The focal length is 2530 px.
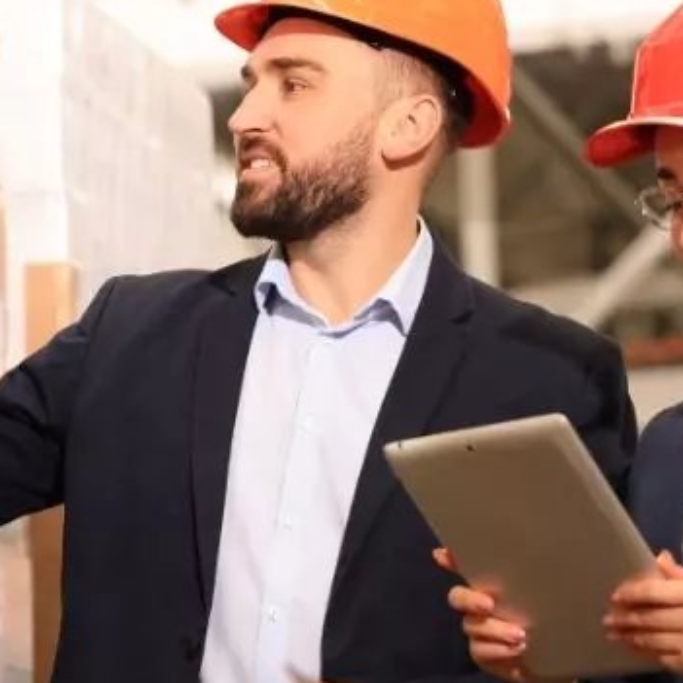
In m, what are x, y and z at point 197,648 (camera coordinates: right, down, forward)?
(-0.15, 0.33, 2.70)

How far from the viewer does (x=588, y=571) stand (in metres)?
2.45

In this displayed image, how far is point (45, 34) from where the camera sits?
11.7 feet

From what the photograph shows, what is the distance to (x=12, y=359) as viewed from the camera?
362 cm

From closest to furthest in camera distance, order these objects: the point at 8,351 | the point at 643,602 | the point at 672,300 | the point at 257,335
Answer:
the point at 643,602 → the point at 257,335 → the point at 8,351 → the point at 672,300

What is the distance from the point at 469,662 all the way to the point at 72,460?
0.49 m

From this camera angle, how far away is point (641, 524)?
2.69 metres

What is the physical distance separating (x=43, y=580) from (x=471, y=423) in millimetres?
1113

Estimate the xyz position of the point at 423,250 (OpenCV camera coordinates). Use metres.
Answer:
(0.09, -0.10, 2.90)

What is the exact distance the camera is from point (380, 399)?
2800mm

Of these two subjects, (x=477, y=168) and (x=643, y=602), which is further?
(x=477, y=168)

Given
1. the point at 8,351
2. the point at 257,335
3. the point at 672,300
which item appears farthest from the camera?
the point at 672,300

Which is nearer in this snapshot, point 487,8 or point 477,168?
point 487,8

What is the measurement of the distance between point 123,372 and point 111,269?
0.87m

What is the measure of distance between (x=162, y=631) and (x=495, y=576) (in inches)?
16.2

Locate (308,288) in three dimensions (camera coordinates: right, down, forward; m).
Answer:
(-0.04, -0.06, 2.88)

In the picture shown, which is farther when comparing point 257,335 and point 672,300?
point 672,300

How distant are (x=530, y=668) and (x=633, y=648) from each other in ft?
0.44

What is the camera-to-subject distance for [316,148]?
2849 mm

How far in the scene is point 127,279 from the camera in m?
2.97

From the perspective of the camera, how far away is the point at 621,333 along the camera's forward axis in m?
3.94

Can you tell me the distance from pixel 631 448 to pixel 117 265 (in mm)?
1109

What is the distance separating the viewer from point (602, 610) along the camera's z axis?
249cm
